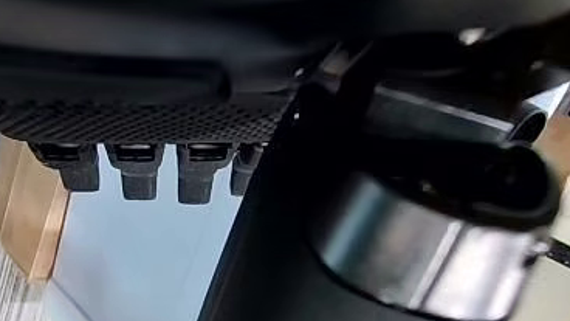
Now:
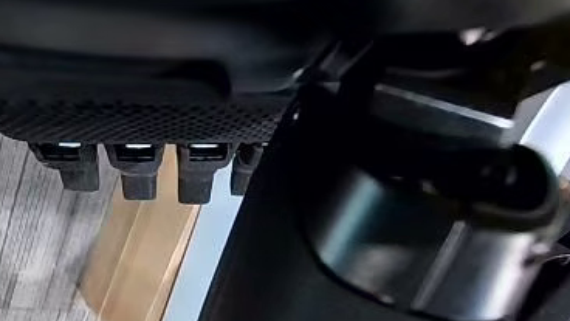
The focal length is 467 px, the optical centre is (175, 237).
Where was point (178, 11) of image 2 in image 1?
on the gripper
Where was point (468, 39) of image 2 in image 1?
on the gripper
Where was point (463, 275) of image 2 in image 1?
on the gripper
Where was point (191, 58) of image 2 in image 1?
on the gripper
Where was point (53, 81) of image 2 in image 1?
on the gripper
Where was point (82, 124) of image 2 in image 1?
on the gripper
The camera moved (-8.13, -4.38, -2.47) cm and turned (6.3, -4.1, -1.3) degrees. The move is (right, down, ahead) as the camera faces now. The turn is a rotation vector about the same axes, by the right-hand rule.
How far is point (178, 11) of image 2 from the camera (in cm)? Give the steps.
In image 1: it moves with the camera, so can't triangulate
Estimated depth ≈ 4.9 cm
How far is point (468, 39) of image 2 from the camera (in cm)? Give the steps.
In image 1: it moves with the camera, so can't triangulate
Estimated depth ≈ 5.0 cm
